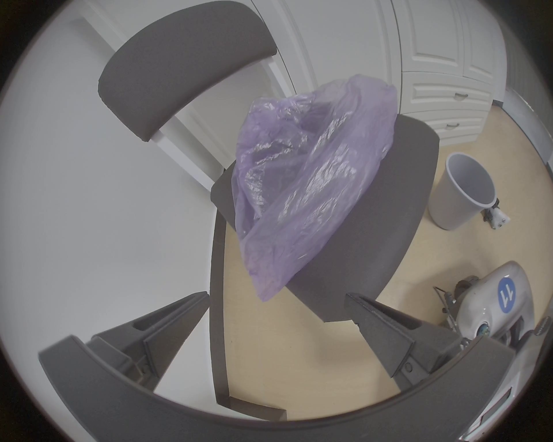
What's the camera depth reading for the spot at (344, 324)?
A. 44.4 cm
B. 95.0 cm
A
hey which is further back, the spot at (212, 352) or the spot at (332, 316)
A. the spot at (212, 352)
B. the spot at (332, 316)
A
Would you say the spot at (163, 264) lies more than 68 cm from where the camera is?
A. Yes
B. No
B
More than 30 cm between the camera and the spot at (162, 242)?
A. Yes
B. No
A
